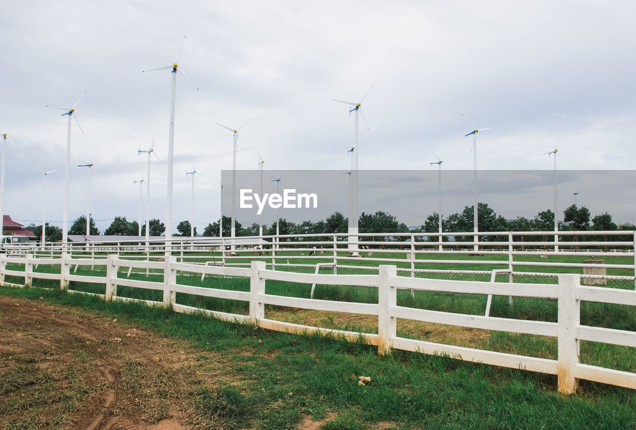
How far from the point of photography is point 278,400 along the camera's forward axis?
5.06 metres

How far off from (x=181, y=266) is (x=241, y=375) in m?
5.03

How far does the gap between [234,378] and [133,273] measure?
13838mm

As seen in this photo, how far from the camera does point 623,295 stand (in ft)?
15.1

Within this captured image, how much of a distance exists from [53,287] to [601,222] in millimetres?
79960

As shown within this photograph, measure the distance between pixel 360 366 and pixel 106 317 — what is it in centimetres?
677

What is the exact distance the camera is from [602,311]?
8150 mm

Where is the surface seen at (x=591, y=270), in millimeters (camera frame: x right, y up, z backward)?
(5778, -1176, -10233)

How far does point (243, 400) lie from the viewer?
4879 mm

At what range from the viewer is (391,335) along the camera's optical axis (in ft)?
21.1

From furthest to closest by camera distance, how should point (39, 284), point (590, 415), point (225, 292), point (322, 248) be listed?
point (39, 284), point (322, 248), point (225, 292), point (590, 415)

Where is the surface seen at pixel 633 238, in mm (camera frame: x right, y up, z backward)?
(5639, -426, -8593)

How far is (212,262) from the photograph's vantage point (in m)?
18.4

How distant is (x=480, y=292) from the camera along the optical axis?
5739mm

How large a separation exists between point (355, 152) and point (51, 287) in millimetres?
26523

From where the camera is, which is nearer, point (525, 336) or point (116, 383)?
point (116, 383)

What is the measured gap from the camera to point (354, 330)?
24.5 ft

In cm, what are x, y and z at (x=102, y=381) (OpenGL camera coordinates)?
(-249, -192, -585)

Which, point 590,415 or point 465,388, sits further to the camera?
point 465,388

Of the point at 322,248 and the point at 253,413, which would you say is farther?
the point at 322,248

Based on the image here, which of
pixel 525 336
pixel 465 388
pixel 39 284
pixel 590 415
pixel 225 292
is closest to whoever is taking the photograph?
pixel 590 415

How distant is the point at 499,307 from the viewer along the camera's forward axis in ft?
29.8

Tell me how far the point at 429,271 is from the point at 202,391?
573cm
